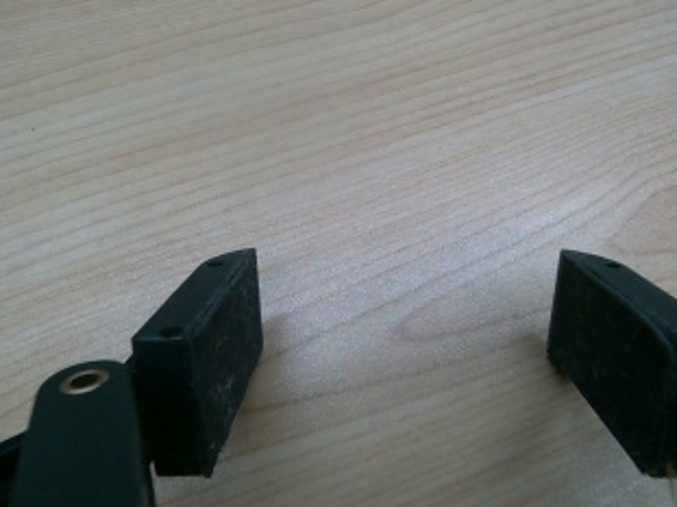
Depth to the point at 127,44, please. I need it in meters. roughly 0.168m
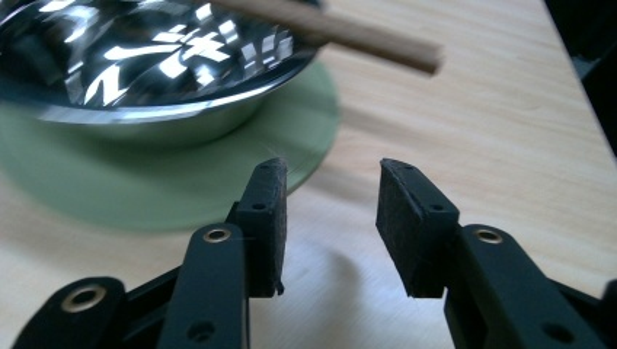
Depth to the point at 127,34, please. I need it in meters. roughly 0.151m
